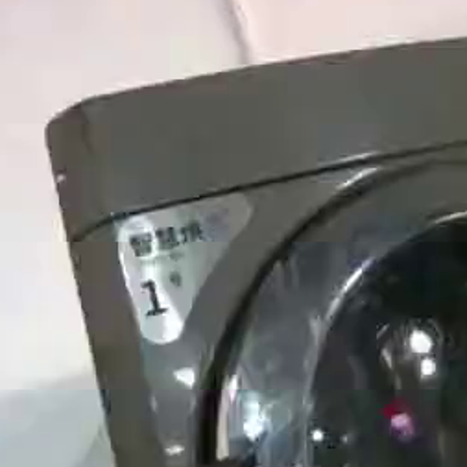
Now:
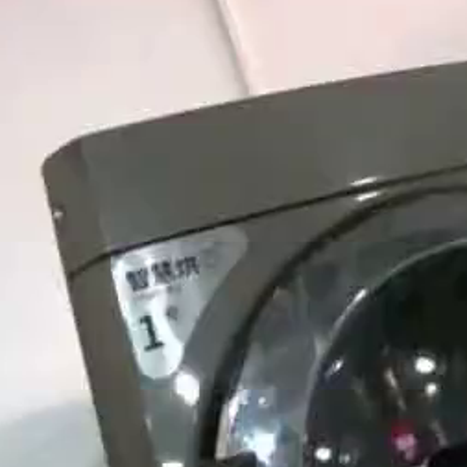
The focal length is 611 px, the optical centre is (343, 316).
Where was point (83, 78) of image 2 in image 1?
[87, 53]
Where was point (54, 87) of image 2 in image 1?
[57, 61]
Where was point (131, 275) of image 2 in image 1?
[135, 241]
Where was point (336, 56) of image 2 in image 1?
[342, 38]
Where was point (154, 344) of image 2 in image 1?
[156, 309]
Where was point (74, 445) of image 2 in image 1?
[72, 421]
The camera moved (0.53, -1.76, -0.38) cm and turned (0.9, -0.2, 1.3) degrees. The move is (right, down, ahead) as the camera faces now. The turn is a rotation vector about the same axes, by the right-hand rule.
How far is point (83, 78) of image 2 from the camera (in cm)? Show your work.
In image 1: (87, 53)
Lens distortion: small
With the camera's turn undone = (87, 53) rotated by (-0.9, 0.2, -1.3) degrees = (85, 70)
Parallax in y = 70 − 78 = -8 px, too small to triangulate
Estimated depth ≈ 148.3 cm
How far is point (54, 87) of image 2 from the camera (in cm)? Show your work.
In image 1: (57, 61)
Lens distortion: small
With the camera's turn undone = (57, 61) rotated by (-0.9, 0.2, -1.3) degrees = (56, 79)
Parallax in y = 79 − 87 = -8 px, too small to triangulate
Estimated depth ≈ 145.9 cm
